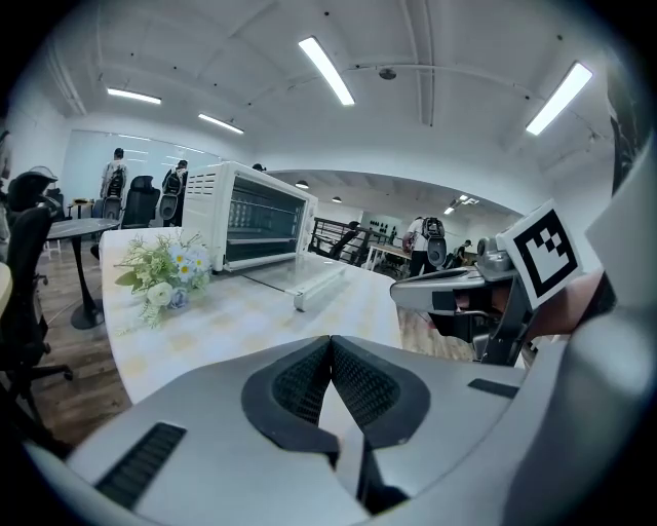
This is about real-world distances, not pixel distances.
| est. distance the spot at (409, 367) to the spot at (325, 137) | 456.5 cm |
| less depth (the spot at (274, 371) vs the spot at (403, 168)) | the spot at (274, 371) |
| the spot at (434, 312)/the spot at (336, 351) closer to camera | the spot at (336, 351) |
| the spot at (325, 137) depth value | 332.7 cm |
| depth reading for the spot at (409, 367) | 6.3 cm |
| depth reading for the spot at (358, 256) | 350.0 cm |
